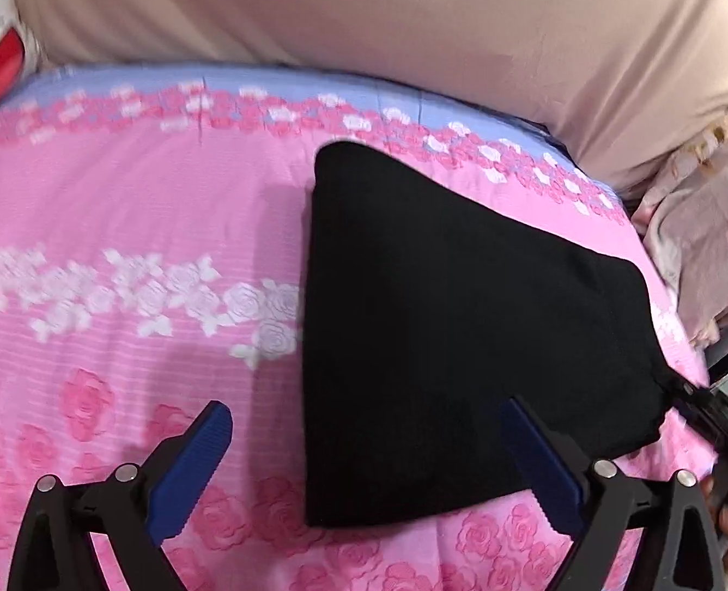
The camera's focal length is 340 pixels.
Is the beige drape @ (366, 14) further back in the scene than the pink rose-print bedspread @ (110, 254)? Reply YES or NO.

YES

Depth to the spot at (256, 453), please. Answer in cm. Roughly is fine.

15 cm

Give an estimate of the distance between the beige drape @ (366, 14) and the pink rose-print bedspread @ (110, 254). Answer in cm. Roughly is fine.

39 cm

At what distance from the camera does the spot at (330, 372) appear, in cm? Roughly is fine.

17 cm

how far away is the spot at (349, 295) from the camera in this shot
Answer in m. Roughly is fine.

0.20 m

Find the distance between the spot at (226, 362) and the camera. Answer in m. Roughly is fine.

0.17 m

